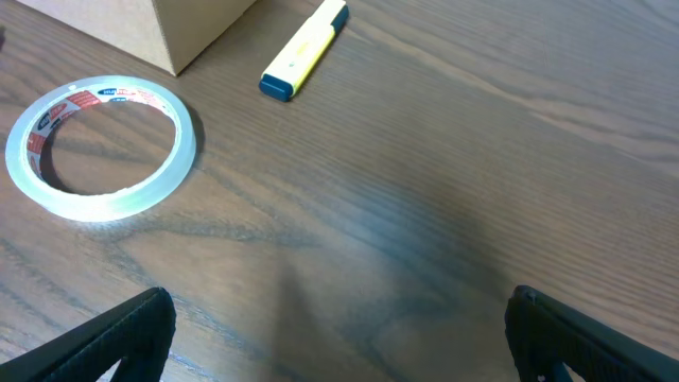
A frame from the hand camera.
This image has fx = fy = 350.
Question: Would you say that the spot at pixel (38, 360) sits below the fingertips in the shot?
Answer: yes

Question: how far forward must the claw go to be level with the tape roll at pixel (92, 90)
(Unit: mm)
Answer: 144

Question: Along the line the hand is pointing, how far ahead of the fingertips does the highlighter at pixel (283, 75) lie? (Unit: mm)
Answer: 175

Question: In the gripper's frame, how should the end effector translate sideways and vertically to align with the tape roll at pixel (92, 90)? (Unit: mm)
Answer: 152 left, 39 up

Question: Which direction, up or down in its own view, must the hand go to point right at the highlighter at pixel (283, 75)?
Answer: up

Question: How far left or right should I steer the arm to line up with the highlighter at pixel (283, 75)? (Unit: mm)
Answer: 37 left

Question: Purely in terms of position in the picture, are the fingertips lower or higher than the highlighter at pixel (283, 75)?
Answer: lower

